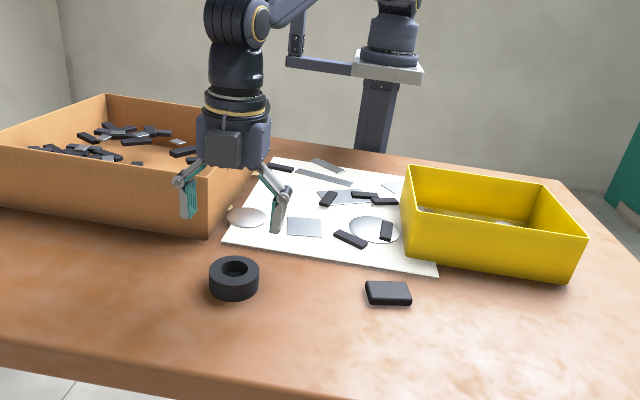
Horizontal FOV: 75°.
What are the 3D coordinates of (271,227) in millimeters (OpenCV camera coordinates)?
(-57, 32, 491)

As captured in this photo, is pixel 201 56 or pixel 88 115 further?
pixel 201 56

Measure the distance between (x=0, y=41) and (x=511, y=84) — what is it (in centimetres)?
324.0

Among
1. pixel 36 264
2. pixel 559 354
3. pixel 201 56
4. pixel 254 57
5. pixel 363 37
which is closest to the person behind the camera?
pixel 254 57

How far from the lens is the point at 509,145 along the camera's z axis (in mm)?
3039

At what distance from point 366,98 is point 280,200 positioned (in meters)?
0.695

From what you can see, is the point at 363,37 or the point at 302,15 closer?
the point at 302,15

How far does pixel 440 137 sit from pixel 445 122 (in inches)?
4.53

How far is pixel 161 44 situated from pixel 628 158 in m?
3.347

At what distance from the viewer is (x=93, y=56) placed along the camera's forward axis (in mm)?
3112

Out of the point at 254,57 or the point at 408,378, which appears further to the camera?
the point at 408,378

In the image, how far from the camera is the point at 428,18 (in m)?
2.739

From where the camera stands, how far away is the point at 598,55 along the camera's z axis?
2717 millimetres

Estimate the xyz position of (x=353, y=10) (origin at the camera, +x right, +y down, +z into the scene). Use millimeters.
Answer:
(221, -1252, 2770)

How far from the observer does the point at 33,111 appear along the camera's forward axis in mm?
2851

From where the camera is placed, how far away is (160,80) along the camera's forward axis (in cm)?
313.2

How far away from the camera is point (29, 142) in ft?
2.390

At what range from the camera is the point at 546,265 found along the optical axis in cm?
64.7

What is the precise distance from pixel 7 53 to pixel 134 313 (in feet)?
9.407

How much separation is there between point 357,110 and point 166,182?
2570 mm

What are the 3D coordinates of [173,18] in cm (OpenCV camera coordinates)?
(-102.3, -126.7, 292.7)

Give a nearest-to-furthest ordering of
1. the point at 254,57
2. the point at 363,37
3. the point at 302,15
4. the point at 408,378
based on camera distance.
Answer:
the point at 254,57 → the point at 408,378 → the point at 302,15 → the point at 363,37

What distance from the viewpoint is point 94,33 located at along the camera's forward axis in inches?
119.56
